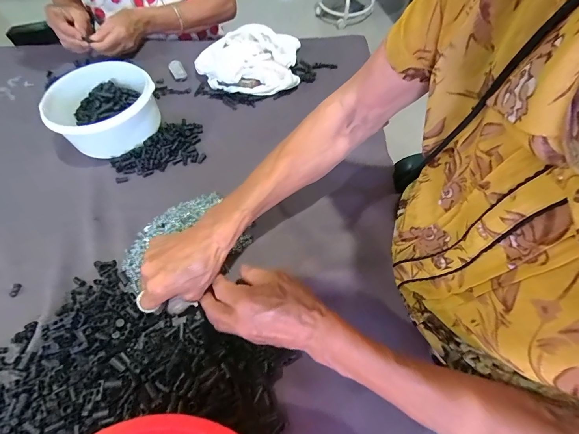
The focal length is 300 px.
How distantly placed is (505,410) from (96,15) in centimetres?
97.4

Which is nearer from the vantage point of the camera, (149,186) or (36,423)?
(36,423)

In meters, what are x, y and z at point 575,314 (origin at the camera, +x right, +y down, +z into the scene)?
(0.172, 0.059, 0.183)

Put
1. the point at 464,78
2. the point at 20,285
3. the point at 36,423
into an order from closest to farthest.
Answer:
the point at 464,78 < the point at 36,423 < the point at 20,285

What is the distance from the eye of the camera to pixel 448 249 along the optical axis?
12.29 inches

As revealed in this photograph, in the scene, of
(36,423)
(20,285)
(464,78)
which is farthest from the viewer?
(20,285)

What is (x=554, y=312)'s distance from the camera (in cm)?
19.6

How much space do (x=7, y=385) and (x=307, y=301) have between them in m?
0.333

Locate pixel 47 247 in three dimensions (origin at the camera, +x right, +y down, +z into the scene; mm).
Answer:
(-327, 41, 410)

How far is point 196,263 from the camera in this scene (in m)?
0.308

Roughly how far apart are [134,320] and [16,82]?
59.1 centimetres

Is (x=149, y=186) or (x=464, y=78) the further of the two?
(x=149, y=186)

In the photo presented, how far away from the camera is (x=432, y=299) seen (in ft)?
1.007

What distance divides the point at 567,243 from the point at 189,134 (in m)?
0.494

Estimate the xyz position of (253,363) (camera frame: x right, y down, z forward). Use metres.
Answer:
(-0.039, 0.156, 0.322)

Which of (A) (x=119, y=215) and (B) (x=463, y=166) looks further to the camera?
(A) (x=119, y=215)

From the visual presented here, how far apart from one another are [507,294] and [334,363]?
15.2 cm

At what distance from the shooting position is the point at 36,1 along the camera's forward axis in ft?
6.463

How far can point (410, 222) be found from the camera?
0.351 meters

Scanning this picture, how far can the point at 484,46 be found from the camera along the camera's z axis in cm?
23.5

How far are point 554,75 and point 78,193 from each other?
1.806ft

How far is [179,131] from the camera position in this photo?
50.9cm

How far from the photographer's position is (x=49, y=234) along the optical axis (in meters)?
0.424
